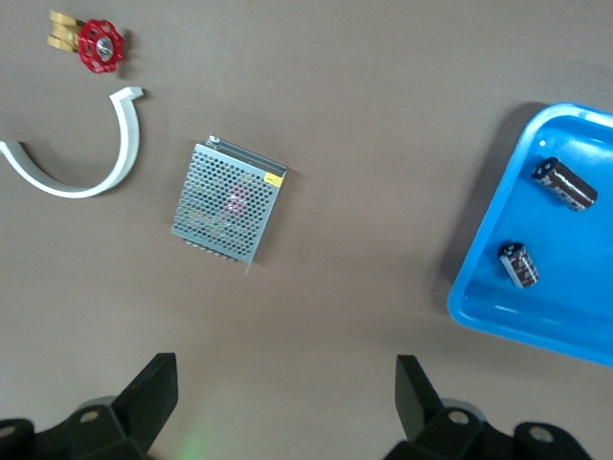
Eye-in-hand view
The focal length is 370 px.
> Compared with the spot now at the image centre, does the electrolytic capacitor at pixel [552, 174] slip out of the picture earlier or later when the camera turns left?
earlier
> Does moving the electrolytic capacitor to the image centre require decreasing its x-coordinate?
yes
> If a camera's view just spans the electrolytic capacitor, would the perforated metal box at pixel [231, 189] at that same distance fit inside it too?
no
> Would it be wrong to call the electrolytic capacitor the smaller one compared with the perforated metal box at pixel [231, 189]?
no
